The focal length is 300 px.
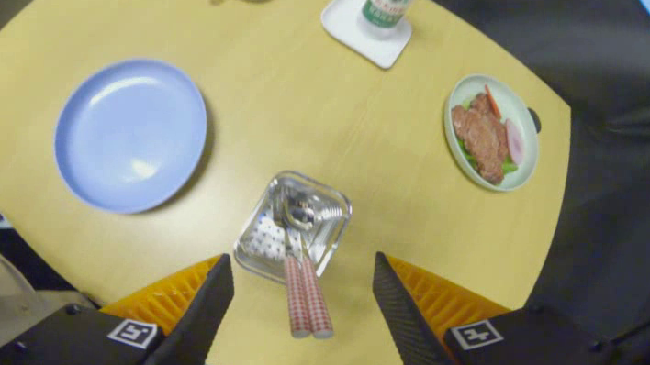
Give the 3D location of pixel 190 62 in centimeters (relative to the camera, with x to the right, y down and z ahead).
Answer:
(-18.2, -18.0, 34.5)

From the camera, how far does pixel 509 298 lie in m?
0.394

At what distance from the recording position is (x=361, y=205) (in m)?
0.366

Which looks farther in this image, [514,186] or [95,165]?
[514,186]

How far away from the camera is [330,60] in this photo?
38.6 cm

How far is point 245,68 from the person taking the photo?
0.361 meters

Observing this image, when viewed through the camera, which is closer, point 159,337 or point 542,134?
point 159,337

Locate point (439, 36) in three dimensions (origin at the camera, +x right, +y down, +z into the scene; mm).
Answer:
(203, -283, 435)

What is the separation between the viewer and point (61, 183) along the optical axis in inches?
11.36

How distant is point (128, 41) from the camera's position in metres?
0.328

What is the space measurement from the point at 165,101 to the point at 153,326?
33.5 centimetres

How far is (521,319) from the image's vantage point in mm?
71

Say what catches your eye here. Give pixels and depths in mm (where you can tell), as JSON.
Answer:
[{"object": "blue plate", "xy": [129, 134], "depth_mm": 312}, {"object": "wire cutlery holder", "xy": [292, 226]}, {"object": "bench", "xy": [308, 86], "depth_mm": 375}]

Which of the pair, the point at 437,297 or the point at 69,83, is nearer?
the point at 437,297

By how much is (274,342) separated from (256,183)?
9.14 inches

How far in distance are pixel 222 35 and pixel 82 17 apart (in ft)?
0.949

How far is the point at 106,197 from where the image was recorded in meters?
0.290

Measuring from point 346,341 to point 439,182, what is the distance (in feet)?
0.898
